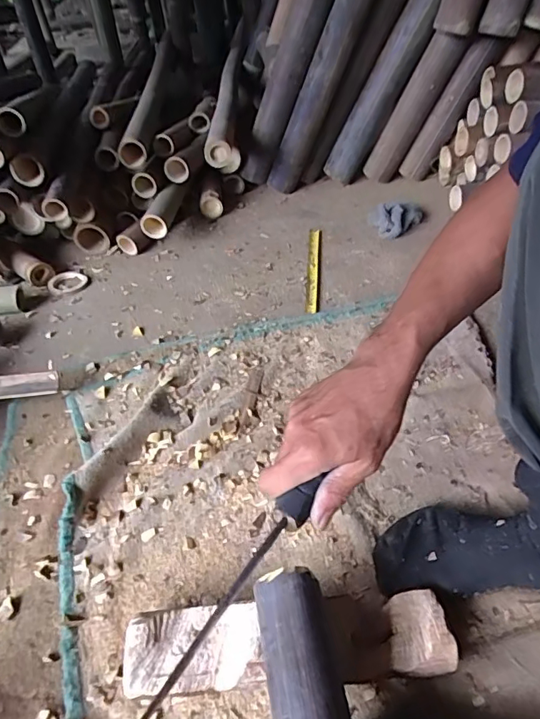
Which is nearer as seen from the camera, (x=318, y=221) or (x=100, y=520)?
(x=100, y=520)

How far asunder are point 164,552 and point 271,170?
0.92 metres

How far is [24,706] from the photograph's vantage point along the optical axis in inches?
18.83

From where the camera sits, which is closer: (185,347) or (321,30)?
(185,347)

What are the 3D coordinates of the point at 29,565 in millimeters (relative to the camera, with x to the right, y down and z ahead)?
(-279, 240, 581)

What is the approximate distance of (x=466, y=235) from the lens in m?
0.43

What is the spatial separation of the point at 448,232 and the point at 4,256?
92.2cm

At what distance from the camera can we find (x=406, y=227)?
1.05m

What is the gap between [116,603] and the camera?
0.54m

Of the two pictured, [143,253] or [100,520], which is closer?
[100,520]

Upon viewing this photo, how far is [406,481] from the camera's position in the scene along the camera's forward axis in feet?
2.08

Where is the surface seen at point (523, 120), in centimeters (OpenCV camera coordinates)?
(48.2, -45.5, 95.1)

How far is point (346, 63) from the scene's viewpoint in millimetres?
1050

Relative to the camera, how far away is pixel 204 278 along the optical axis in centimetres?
98.4

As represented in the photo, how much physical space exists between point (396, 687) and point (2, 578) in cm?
44.0

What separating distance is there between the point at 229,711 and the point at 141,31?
8.429 ft

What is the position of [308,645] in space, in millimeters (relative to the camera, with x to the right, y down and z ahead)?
(32, 236, 412)

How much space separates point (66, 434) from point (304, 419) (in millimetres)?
455

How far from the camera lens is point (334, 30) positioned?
1000 mm

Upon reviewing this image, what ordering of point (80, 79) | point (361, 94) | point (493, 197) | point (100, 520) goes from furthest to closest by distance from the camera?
point (80, 79), point (361, 94), point (100, 520), point (493, 197)

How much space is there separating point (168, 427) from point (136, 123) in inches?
32.80

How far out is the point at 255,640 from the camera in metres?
0.46

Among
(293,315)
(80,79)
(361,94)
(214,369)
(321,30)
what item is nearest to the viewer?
(214,369)
